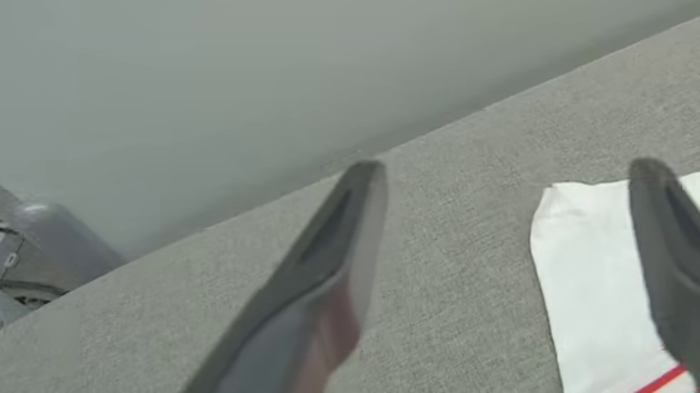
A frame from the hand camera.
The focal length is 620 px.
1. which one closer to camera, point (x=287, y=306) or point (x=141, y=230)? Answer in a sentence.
Point (x=287, y=306) is in front.
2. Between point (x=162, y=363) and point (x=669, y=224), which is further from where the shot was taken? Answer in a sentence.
It would be point (x=162, y=363).
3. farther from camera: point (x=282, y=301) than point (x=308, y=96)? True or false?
false
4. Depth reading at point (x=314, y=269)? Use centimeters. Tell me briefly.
Around 9 cm.
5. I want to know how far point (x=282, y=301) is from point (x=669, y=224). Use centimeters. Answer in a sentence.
It comes to 5 cm.
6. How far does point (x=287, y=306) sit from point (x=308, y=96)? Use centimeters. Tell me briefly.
Around 55 cm.
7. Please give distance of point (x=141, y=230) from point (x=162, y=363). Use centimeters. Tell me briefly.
Close to 38 cm.
